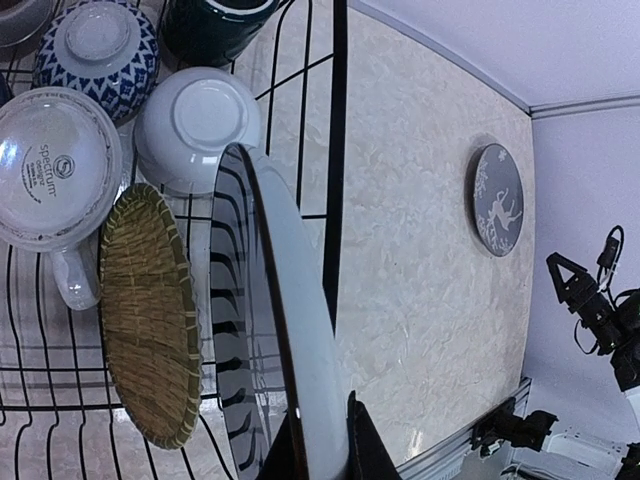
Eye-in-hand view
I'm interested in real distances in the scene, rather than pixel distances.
distance from point 561,65 to point 307,183: 23.5 inches.
3D distance between point 598,333 and point 455,74: 20.3 inches.
measured depth of point 556,274: 19.4 inches.
camera range to point 598,333: 17.8 inches.
